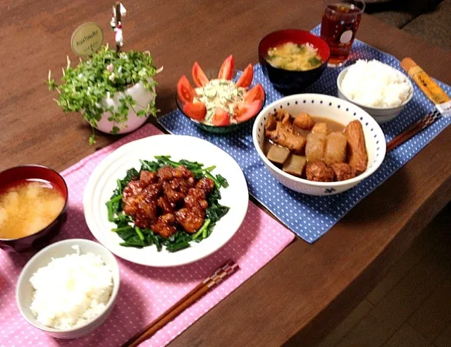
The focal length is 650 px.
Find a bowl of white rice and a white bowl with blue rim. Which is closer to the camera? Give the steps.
Bowl of white rice: at (68, 288), depth ≈ 74.8 cm
White bowl with blue rim: at (331, 113), depth ≈ 95.0 cm
Comparison: 74.8 < 95.0
Closer to the camera: bowl of white rice
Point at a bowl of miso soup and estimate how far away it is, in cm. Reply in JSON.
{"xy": [293, 59], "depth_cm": 104.7}
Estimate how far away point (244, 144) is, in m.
0.96
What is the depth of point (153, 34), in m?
1.16
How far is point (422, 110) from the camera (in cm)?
102.3
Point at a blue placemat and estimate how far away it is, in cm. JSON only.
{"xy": [309, 206], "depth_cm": 88.4}
